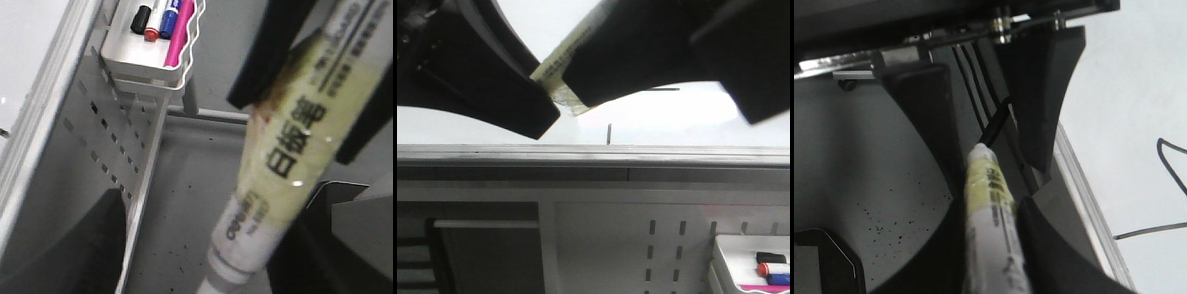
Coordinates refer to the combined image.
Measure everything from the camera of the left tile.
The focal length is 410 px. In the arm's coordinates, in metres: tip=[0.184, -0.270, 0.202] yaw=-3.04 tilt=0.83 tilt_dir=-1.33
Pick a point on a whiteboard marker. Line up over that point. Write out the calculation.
Whiteboard marker: pixel (264, 219)
Going straight down, the gripper lands at: (201, 230)
Gap right in the image ≈ 0.019 m
Gap up in the image ≈ 0.001 m
Image right, in the arm's axes = (cos(yaw), sin(yaw)) = (cos(-3.04), sin(-3.04)) = (-0.995, -0.101)
Image up, in the arm's axes = (-sin(yaw), cos(yaw)) = (0.101, -0.995)
Move = gap right * image right + gap up * image up = 0.019 * (-0.995, -0.101) + 0.001 * (0.101, -0.995) = (-0.019, -0.003) m
Goal = tip + move = (0.184, -0.270) + (-0.019, -0.003) = (0.165, -0.273) m
Length of the move = sqrt((-0.019)^2 + (-0.003)^2) = 0.019 m
Already lined up (within 0.02 m)? 0.019 < 0.02, so yes
